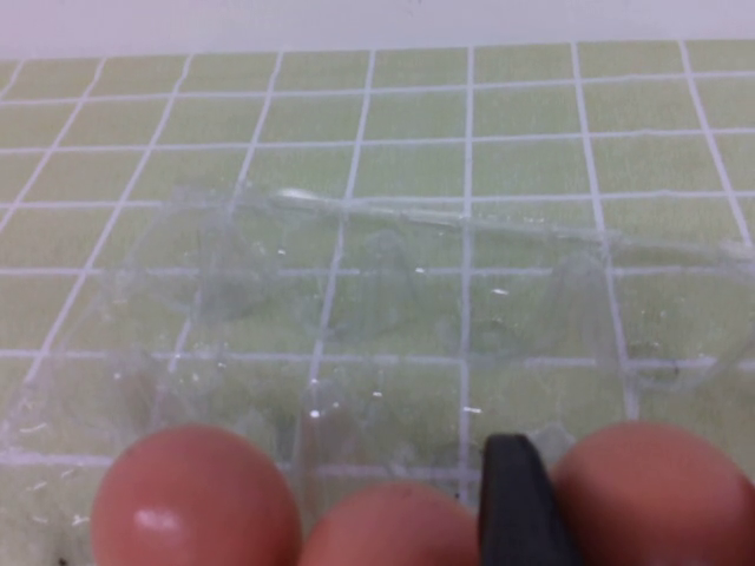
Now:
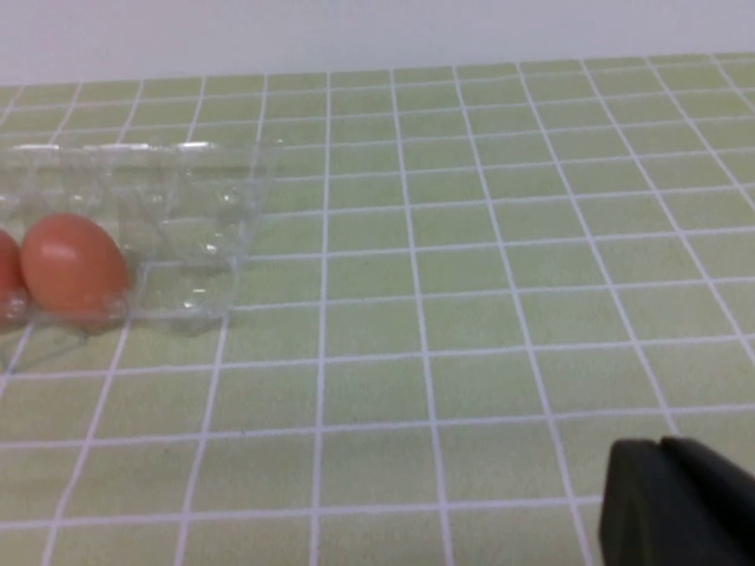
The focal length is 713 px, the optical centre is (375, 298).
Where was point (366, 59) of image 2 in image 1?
out of view
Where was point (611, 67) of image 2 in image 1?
out of view
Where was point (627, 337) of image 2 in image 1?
out of view
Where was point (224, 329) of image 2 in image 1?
out of view
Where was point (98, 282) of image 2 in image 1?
out of view
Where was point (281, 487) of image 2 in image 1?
out of view
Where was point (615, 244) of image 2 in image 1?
out of view
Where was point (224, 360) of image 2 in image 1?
out of view
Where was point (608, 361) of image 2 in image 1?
out of view
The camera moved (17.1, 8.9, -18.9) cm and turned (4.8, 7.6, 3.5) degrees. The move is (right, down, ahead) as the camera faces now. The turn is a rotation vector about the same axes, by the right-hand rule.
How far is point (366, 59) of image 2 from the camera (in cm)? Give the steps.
In image 1: out of view, so can't triangulate
Depth ~ 54.9 cm
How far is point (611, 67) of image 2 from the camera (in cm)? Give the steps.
In image 1: out of view, so can't triangulate
Depth ~ 53.4 cm
